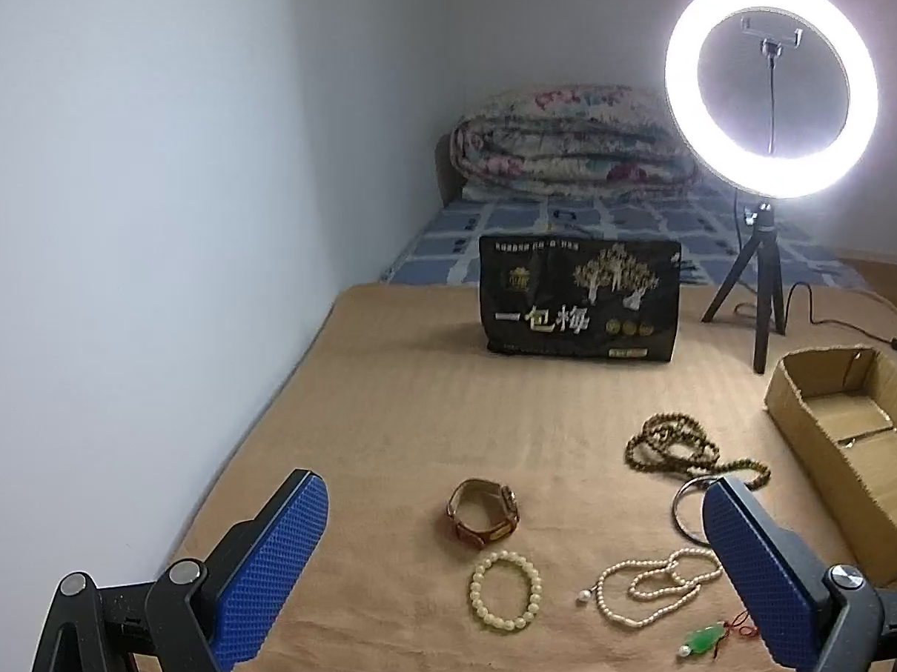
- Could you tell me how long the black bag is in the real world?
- Approximately 9.1 inches.
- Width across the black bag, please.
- Approximately 5.5 inches.
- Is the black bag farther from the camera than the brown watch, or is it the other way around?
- The black bag.
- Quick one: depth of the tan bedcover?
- Approximately 9.6 inches.
